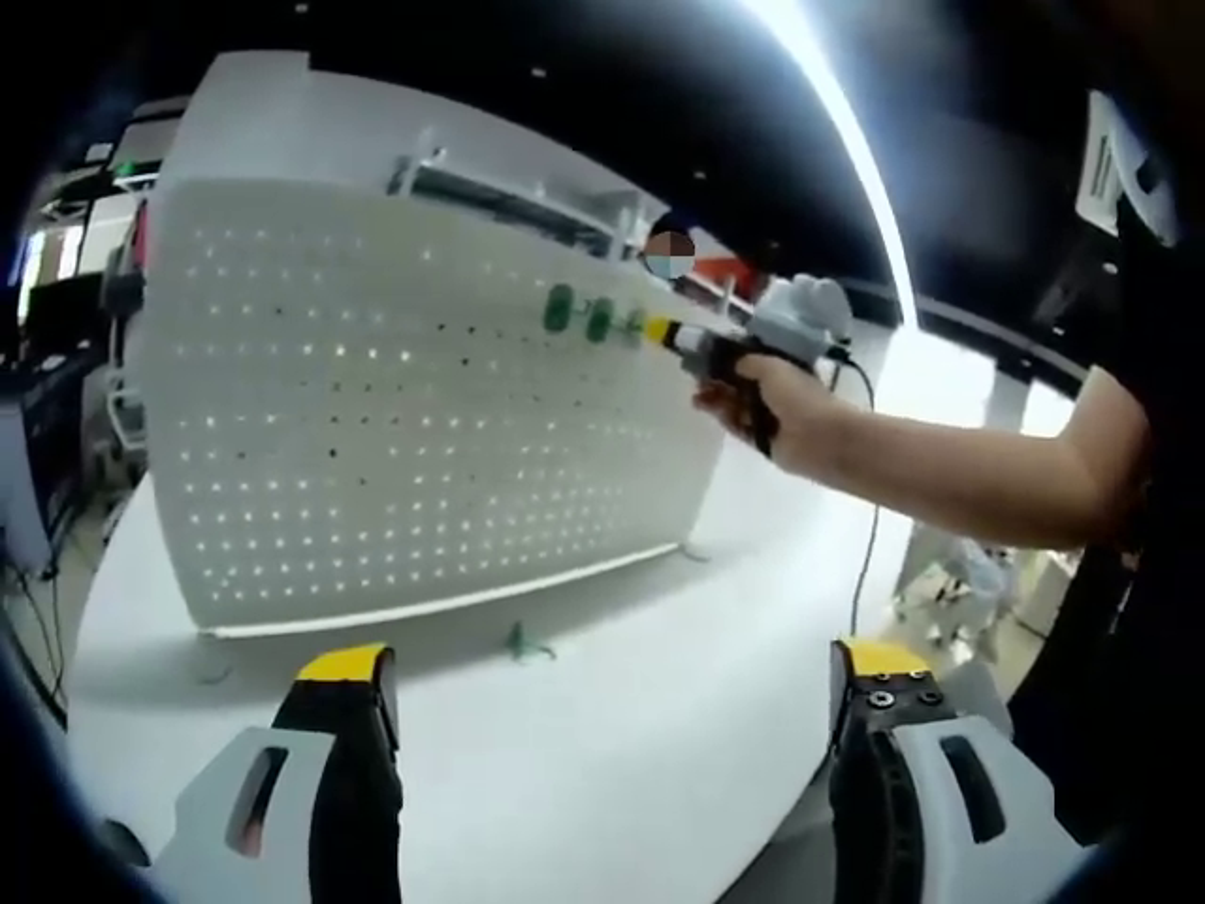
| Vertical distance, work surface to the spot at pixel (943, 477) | 11.4 inches |
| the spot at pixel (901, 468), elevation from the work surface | 11.2 inches |
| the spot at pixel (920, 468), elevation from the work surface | 11.4 inches |
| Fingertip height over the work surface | 8.6 inches |
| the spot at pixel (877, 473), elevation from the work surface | 10.8 inches |
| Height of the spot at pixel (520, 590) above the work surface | 0.0 inches |
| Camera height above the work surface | 11.9 inches |
